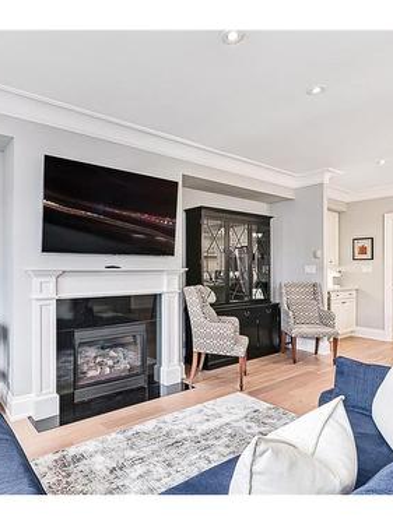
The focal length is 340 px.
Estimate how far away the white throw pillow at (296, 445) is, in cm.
75.9
